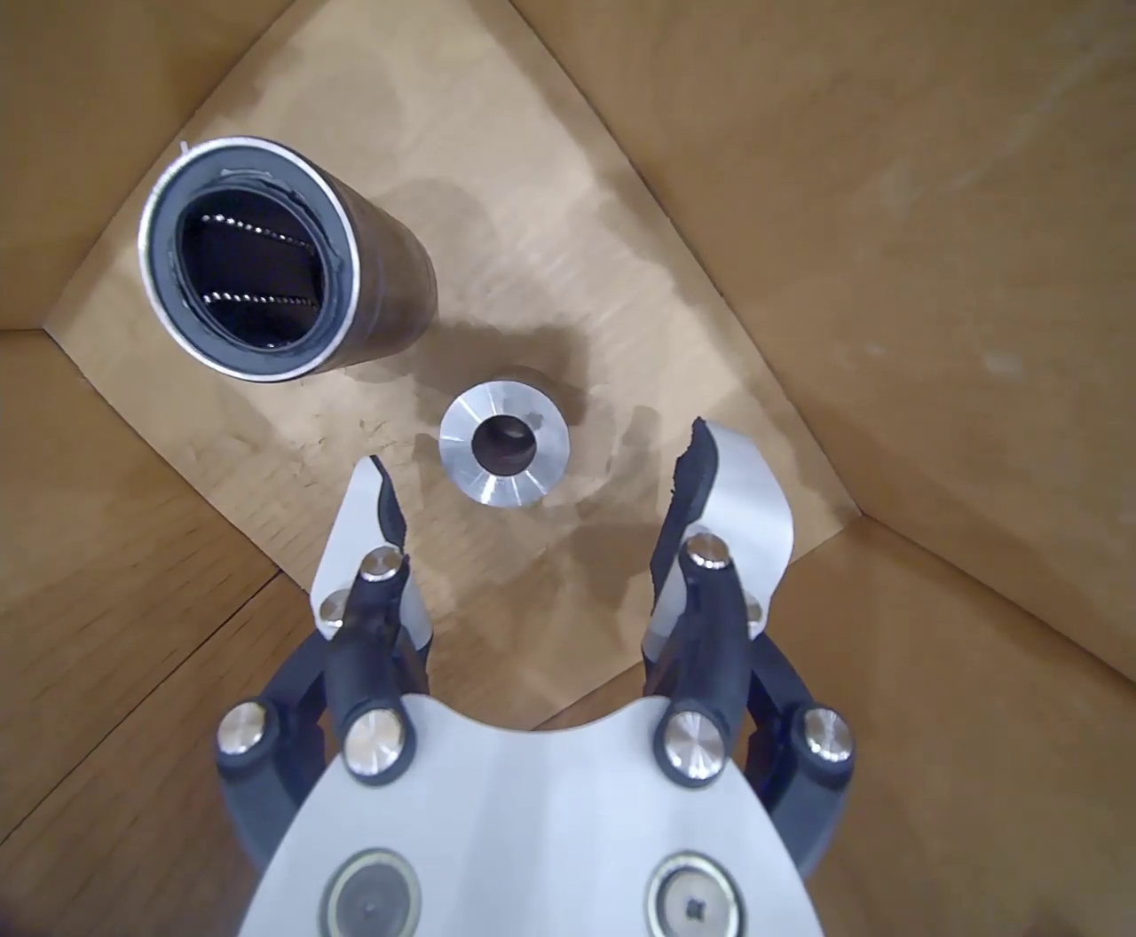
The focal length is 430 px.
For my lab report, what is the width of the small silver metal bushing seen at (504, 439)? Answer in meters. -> 0.037 meters
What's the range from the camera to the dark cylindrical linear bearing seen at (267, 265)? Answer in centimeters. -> 11.2 centimeters
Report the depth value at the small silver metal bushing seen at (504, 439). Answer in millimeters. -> 130 millimeters
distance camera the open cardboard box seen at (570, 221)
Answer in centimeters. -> 14.8 centimeters
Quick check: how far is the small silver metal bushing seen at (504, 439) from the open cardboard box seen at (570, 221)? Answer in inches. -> 3.3 inches
